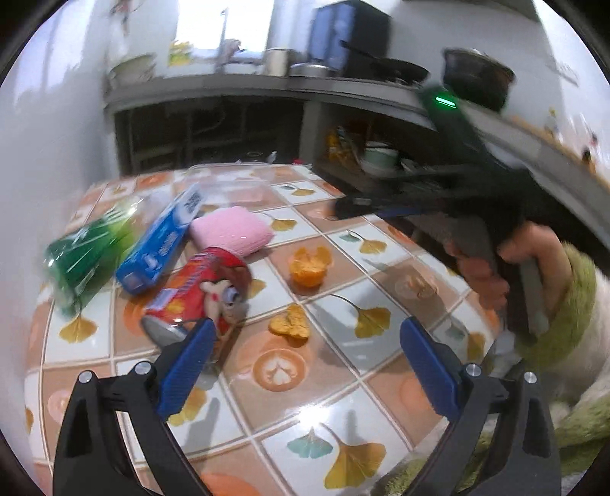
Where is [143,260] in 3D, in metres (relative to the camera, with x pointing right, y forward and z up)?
(-0.158, 0.190, -0.002)

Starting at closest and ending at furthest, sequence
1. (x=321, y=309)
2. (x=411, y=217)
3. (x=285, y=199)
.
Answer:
(x=321, y=309), (x=285, y=199), (x=411, y=217)

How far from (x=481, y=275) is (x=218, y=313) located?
0.203 meters

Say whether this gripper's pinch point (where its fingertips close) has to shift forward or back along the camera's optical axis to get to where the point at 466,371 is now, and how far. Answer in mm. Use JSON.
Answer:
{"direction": "back", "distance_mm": 67}

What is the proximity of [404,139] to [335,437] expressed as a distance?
1.411 m

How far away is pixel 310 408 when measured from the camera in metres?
0.153

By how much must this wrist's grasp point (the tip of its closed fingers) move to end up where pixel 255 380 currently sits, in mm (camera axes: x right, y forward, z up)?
(-39, 36, -63)

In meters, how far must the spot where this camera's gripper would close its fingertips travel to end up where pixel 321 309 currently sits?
0.107

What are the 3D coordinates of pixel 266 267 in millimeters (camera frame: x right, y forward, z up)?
(-46, 275, -12)

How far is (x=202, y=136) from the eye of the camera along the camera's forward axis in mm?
1198

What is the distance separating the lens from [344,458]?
12.1cm

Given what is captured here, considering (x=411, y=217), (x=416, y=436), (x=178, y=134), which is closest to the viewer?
(x=416, y=436)

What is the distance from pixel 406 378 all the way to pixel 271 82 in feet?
4.223

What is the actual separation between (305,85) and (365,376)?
1.165 meters

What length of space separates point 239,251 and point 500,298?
268mm

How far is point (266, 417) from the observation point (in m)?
0.142

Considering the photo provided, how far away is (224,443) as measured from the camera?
0.394ft

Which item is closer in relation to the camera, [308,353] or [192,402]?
[192,402]

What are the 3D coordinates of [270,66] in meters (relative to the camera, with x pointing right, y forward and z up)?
(-0.236, 1.212, 1.316)

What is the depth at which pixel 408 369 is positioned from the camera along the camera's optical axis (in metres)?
0.183

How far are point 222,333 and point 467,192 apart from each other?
0.639 ft

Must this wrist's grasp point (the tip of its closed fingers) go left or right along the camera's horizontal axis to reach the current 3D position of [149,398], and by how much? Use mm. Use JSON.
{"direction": "left", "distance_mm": 49}

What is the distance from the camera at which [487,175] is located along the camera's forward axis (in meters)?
0.113

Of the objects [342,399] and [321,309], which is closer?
[342,399]

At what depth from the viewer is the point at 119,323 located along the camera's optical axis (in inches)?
6.85

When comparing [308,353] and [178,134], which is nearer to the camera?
[308,353]

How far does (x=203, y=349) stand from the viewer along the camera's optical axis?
0.316 ft
